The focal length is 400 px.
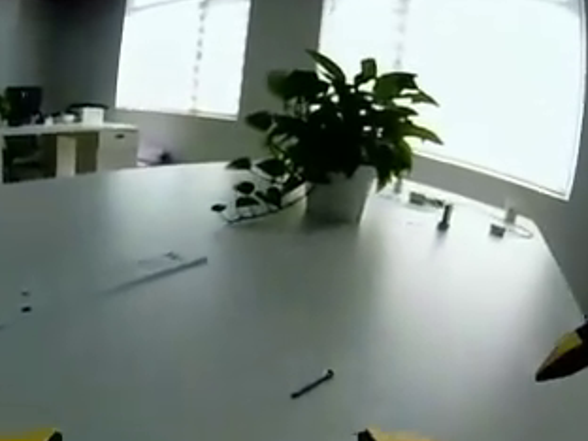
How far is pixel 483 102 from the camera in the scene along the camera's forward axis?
2153 millimetres

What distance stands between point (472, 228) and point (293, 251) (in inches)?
28.61

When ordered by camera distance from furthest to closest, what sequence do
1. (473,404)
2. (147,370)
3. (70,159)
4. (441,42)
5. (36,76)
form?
(36,76), (70,159), (441,42), (473,404), (147,370)

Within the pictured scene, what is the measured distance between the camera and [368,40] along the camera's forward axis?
245.7 centimetres

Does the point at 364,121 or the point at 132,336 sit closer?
the point at 132,336

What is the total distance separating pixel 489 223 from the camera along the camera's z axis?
128.2 centimetres

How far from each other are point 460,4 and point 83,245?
253.9 centimetres

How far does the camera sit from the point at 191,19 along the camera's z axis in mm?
3280

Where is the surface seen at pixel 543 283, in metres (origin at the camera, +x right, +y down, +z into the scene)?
(0.545, 0.113, 0.725)

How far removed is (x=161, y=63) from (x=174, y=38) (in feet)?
0.954

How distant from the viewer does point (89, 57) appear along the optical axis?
409.4 cm

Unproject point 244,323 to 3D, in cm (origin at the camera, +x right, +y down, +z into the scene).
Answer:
(-4.7, 10.1, 37.9)

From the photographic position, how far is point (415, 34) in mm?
2292

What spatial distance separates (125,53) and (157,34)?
1.779 feet

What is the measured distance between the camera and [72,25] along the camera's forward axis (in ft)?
13.832

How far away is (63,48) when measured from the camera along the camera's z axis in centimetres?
437.4

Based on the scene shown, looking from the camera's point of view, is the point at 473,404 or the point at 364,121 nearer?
the point at 473,404

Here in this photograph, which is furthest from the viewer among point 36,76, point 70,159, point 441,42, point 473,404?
point 36,76

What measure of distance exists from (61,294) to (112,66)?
436.0cm

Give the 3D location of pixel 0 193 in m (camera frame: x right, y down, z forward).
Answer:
(-0.603, -0.074, 0.667)

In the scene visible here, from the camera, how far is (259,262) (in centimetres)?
54.5

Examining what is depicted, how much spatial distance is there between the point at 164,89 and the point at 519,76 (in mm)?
3046

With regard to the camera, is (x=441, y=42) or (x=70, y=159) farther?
(x=70, y=159)
